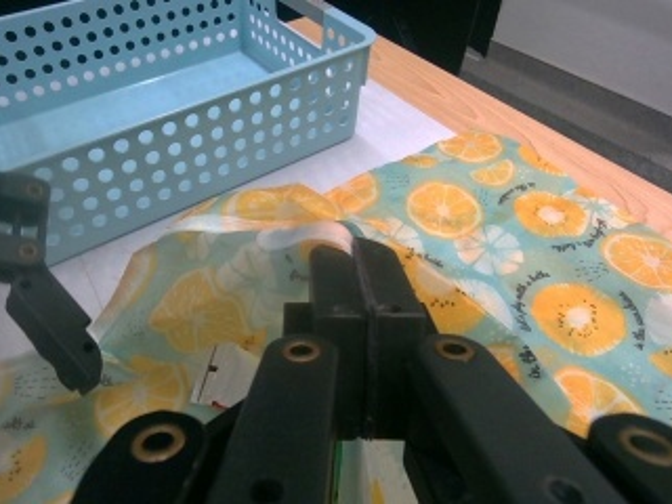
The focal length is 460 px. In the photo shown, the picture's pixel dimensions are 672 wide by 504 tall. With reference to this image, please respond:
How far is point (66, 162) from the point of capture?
0.797 feet

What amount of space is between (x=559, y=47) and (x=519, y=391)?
1.83m

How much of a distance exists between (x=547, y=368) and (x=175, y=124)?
0.25m

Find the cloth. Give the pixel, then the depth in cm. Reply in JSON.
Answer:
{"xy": [538, 261], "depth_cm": 28.8}

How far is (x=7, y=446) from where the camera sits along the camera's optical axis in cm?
20.2

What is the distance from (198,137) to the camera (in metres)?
0.28

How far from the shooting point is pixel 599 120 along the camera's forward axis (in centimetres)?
152.8

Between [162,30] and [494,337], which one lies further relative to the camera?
[162,30]

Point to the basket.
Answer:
(124,116)

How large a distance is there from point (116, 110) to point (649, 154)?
1529 millimetres

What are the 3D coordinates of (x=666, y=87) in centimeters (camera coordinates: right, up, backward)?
(96.5, 48.3, -138.8)

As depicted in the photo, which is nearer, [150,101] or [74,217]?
[74,217]

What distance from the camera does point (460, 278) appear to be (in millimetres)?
281

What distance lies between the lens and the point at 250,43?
456 mm

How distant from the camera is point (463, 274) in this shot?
0.28 m

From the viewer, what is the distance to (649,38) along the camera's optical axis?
4.478 ft

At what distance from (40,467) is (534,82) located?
1.85m

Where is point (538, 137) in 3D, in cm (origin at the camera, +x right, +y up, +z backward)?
(17.8, 10.1, -41.3)

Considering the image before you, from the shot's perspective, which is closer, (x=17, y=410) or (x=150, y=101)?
(x=17, y=410)
